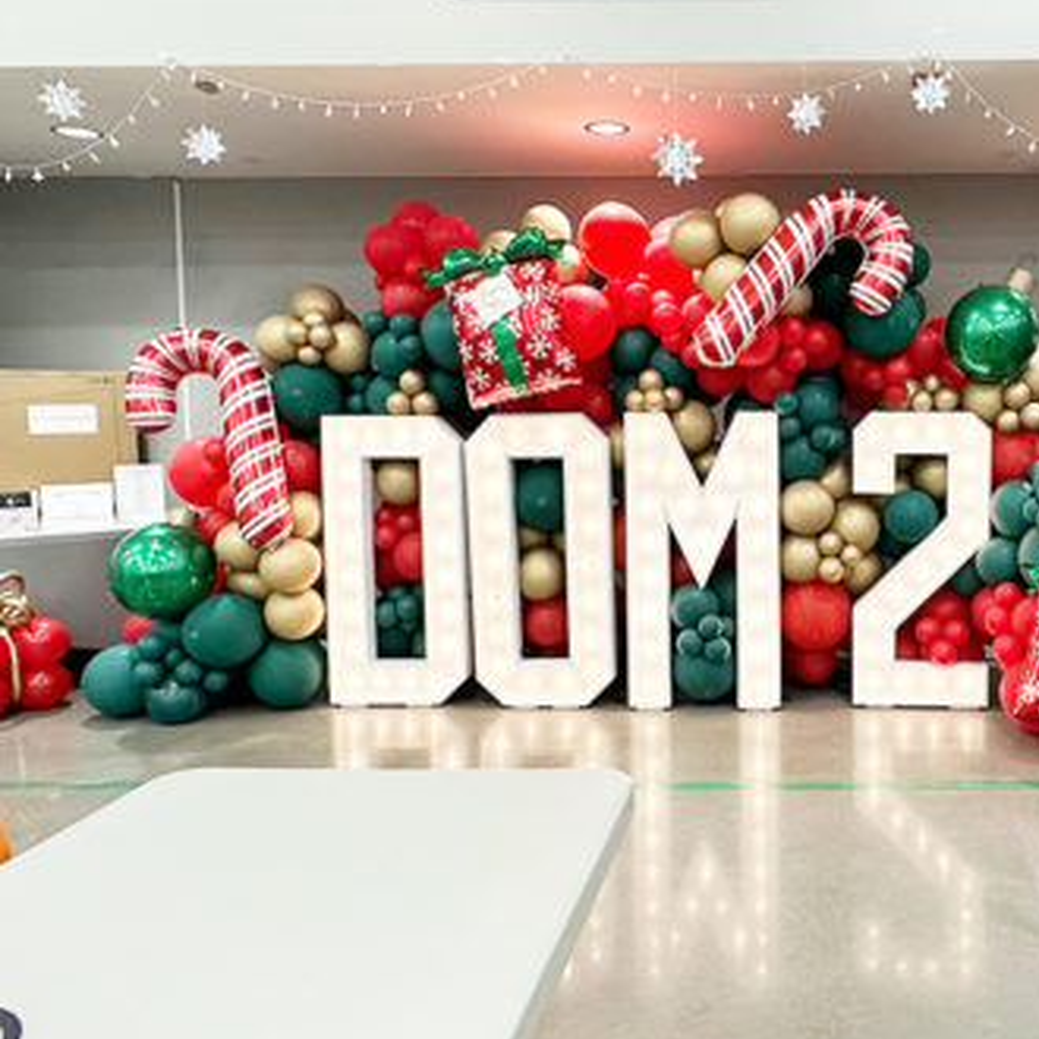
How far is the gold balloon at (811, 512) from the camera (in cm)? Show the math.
Edge pixels: (808, 480), (808, 537)
Physical size ~ 21.4 cm
Size in pixels = 537 - 480 = 57 px
Focal length ~ 1110 px
Distance = focal length * physical size / size in pixels = 1110 * 21.4 / 57 = 416.7 cm
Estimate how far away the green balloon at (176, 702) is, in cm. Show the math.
Edge pixels: (144, 701), (209, 701)
Physical size ~ 23.8 cm
Size in pixels = 209 - 144 = 65 px
Distance = focal length * physical size / size in pixels = 1110 * 23.8 / 65 = 406.4 cm
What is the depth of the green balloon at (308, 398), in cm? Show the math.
Edge pixels: (273, 398), (344, 398)
Physical size ~ 27.2 cm
Size in pixels = 344 - 273 = 71 px
Distance = focal length * physical size / size in pixels = 1110 * 27.2 / 71 = 425.2 cm
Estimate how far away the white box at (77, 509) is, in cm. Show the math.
Edge pixels: (39, 510), (114, 505)
Physical size ~ 32.5 cm
Size in pixels = sqrt((114 - 39)**2 + (510 - 505)**2) = 75 px
Distance = focal length * physical size / size in pixels = 1110 * 32.5 / 75 = 481.0 cm
